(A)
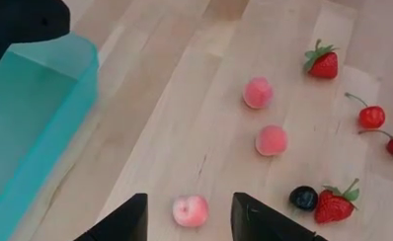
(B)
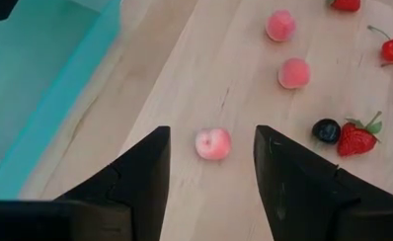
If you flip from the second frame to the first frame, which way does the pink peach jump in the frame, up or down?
Down

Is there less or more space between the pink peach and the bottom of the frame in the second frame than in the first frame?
More

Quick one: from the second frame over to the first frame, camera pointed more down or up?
Up

